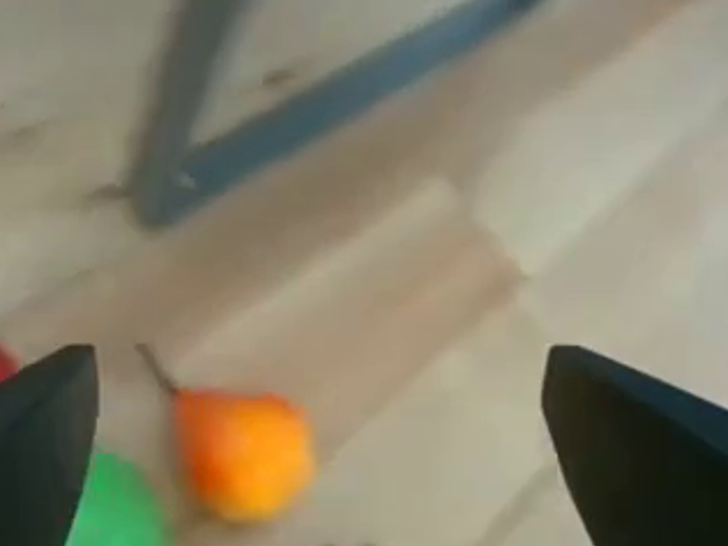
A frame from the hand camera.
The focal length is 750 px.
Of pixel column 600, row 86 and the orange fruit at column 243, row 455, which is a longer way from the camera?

pixel column 600, row 86

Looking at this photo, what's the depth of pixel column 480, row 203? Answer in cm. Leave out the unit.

25.9

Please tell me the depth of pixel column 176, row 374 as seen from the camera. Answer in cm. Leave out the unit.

18.8

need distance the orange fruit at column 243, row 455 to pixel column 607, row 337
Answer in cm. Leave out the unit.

14.5

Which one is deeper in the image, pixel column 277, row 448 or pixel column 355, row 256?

pixel column 355, row 256

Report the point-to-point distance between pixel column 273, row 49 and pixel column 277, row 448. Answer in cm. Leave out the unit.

14.0

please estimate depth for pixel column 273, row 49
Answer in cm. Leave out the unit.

24.7

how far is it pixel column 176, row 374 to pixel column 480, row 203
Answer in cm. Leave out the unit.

12.2

